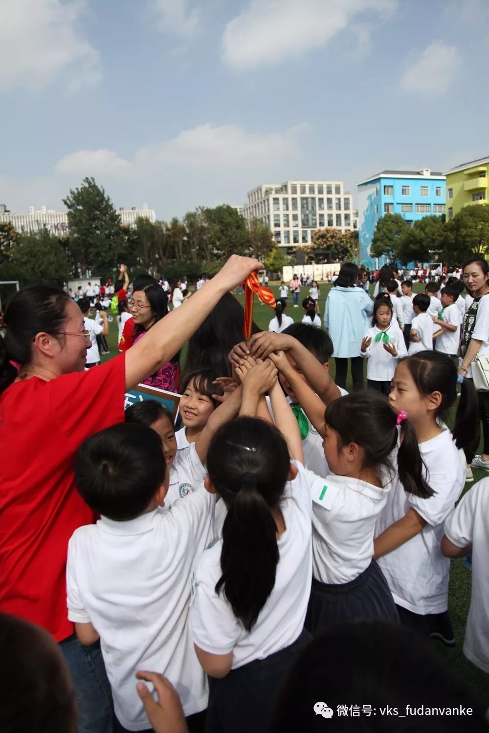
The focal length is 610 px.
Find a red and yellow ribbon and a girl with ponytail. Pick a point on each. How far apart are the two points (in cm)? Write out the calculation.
Red and yellow ribbon: at (250, 300), depth ≈ 222.5 cm
Girl with ponytail: at (427, 509), depth ≈ 200.6 cm
Offset across the image ≈ 92.5 cm
Depth offset = 222.5 - 200.6 = 21.9 cm
Distance = √(offset across the image² + depth offset²) = √(92.5² + 21.9²) = 95.1 cm
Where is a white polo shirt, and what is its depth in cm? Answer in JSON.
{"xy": [277, 602], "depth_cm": 152.5}
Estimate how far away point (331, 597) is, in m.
1.85
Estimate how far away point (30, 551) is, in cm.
152.1
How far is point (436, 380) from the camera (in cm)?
225.6
